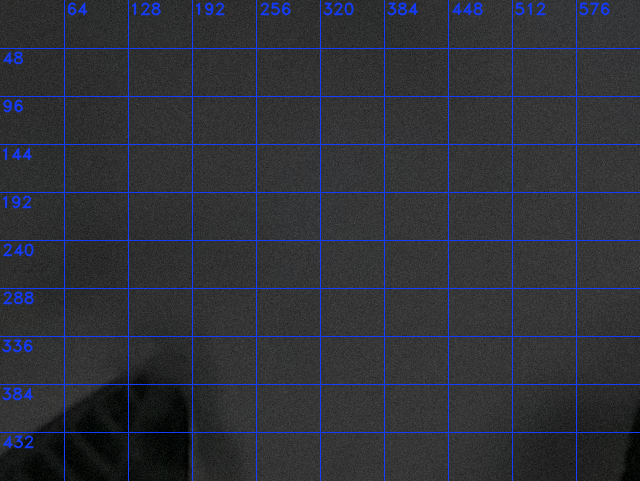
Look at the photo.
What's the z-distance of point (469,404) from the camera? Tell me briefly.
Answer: I'd estimate 0.164 m.
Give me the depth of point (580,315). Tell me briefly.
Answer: Maybe 0.167 m.
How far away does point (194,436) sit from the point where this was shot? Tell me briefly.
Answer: 0.151 m from the camera.
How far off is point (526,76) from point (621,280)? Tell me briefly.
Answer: Around 0.034 m.
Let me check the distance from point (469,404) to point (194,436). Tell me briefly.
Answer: ~0.041 m
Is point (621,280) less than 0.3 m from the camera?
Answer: yes
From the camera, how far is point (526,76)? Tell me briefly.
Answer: The depth is 0.157 m.
